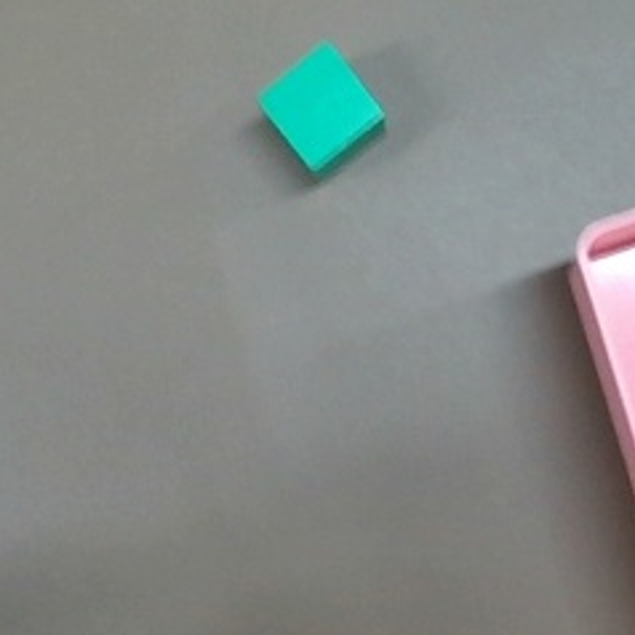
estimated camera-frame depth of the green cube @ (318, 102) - 554 millimetres
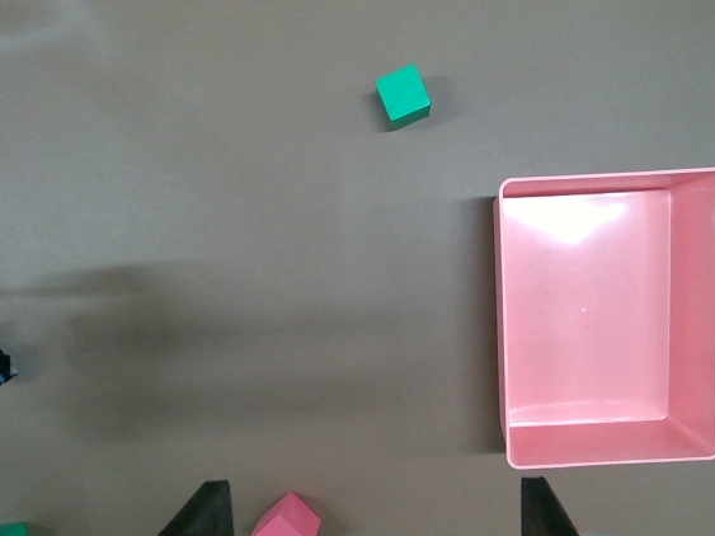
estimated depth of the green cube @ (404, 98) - 564 millimetres
